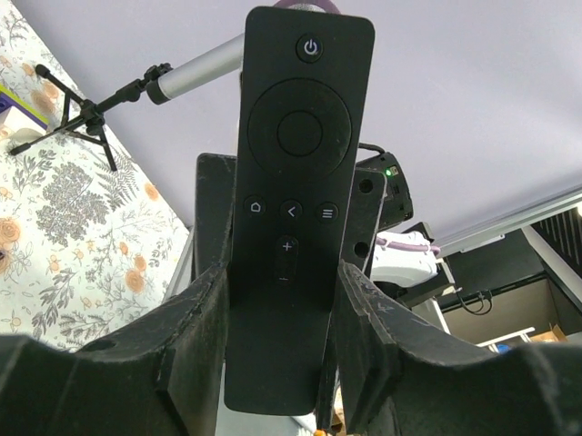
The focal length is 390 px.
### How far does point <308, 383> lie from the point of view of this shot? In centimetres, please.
15.3

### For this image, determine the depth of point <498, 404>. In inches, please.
1.5

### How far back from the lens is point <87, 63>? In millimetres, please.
692

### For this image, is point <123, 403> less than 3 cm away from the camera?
No

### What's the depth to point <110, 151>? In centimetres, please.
64.2

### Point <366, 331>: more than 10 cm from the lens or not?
No

